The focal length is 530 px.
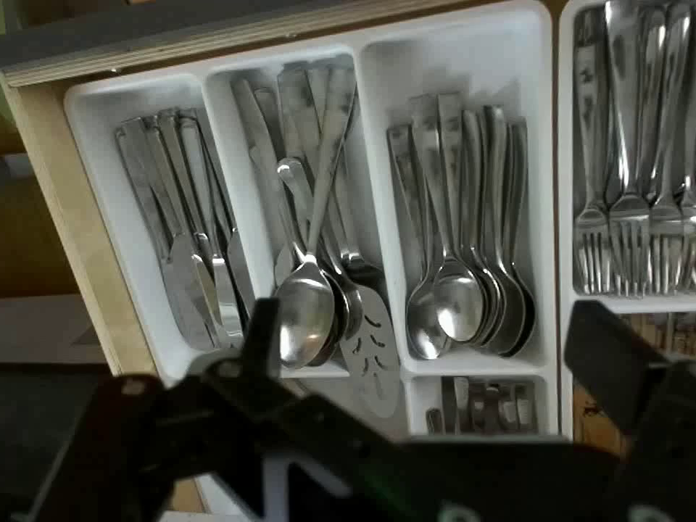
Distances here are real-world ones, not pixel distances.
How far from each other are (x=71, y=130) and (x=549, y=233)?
0.39m

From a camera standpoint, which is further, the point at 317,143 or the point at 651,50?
the point at 317,143

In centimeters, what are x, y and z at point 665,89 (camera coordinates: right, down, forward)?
(21.0, -11.4, 36.6)

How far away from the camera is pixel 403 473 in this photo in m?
0.08

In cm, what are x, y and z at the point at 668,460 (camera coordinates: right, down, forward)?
(5.0, 3.1, 8.5)

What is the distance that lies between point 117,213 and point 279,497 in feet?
1.38

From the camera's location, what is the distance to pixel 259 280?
0.46m

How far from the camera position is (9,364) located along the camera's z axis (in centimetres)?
99.8

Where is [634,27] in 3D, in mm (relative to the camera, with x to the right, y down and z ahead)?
(184, -151, 354)

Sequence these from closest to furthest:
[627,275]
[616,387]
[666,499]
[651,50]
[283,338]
[666,499], [616,387], [651,50], [627,275], [283,338]

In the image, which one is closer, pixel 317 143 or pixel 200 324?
pixel 317 143

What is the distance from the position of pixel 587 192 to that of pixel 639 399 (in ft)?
0.99

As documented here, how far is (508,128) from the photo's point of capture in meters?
0.41

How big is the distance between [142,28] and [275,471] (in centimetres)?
34.3

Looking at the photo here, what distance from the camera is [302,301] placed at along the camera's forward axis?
0.46 metres

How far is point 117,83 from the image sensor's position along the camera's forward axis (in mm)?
419

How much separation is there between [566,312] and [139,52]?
372 millimetres

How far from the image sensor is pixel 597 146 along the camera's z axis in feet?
1.27

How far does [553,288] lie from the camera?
1.357 ft

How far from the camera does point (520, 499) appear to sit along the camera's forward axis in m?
0.08

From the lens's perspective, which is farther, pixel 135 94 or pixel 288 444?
pixel 135 94

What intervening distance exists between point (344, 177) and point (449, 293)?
13.1 centimetres

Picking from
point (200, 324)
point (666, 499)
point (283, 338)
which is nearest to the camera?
point (666, 499)
